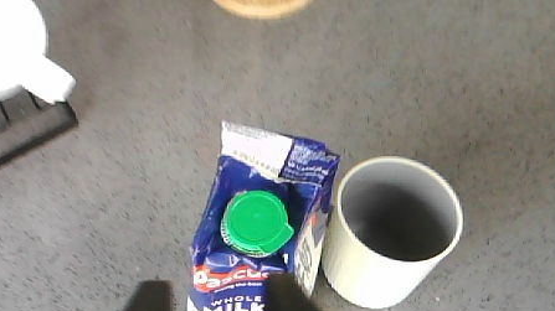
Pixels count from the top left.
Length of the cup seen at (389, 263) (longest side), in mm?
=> About 116 millimeters.
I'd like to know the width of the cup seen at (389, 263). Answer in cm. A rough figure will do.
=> About 8 centimeters.
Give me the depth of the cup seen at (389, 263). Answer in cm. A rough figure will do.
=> About 40 centimeters.
